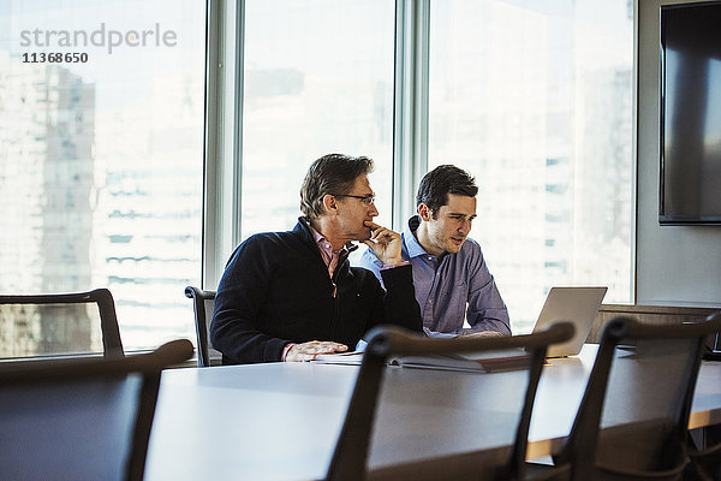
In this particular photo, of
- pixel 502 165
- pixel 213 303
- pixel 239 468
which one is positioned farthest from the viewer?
pixel 502 165

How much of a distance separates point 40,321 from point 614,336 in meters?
1.47

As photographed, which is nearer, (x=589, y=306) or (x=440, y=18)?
(x=589, y=306)

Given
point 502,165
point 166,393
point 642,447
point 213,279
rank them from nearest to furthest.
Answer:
point 642,447
point 166,393
point 213,279
point 502,165

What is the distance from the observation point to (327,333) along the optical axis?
3090 mm

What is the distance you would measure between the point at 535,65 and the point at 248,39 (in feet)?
5.78

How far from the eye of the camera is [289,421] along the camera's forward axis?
1566mm

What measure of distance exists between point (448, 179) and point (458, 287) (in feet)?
1.51

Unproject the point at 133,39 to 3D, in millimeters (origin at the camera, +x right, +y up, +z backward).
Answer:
(-975, 866, -3742)

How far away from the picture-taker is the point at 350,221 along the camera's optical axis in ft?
10.4

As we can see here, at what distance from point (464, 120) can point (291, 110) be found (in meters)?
1.24

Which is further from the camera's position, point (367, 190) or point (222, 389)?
point (367, 190)

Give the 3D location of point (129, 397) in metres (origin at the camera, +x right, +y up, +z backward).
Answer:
(-0.25, -0.17, -0.93)

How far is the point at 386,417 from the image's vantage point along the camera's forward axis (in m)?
1.11

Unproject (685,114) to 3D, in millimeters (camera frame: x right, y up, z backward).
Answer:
(1720, 664, -4602)

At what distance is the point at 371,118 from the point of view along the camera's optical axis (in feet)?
16.4

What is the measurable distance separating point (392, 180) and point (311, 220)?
2.01 meters

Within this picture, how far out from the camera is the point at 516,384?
126 centimetres

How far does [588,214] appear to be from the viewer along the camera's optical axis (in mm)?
4867

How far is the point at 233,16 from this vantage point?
4.10 metres

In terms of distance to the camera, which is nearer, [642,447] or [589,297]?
[642,447]

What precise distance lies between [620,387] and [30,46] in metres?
2.79

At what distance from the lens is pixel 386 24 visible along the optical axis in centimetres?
511
